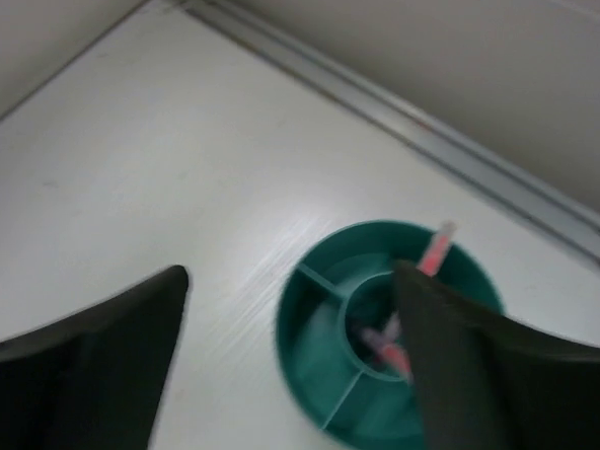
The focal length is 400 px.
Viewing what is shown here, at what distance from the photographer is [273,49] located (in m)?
0.489

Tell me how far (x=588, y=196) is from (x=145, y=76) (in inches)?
19.46

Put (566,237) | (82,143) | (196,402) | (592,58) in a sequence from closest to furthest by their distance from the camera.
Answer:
(592,58) < (196,402) < (566,237) < (82,143)

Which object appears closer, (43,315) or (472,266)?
(472,266)

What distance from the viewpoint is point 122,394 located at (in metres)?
0.098

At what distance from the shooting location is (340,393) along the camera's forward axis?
30.5cm

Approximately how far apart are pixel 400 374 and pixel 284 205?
0.667 feet

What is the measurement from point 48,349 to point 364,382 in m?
0.267

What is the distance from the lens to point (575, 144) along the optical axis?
1.148 feet

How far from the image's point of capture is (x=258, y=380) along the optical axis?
337 millimetres

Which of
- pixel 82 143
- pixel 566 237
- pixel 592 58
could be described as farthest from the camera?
pixel 82 143

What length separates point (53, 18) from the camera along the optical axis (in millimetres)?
464

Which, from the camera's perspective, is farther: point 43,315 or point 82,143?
point 82,143

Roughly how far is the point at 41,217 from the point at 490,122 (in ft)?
1.543

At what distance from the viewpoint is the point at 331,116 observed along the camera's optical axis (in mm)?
425

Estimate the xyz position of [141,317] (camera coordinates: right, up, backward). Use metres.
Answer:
(-0.043, -0.025, -0.109)

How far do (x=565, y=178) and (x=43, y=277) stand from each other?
520 millimetres

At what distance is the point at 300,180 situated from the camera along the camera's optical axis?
1.315 ft

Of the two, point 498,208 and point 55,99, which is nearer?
point 498,208

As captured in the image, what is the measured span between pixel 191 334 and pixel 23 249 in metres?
0.202

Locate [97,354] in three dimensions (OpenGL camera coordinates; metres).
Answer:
(-0.044, -0.028, -0.087)

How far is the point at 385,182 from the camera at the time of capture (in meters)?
0.391

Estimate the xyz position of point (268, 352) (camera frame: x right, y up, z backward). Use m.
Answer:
(-0.027, -0.109, -0.345)
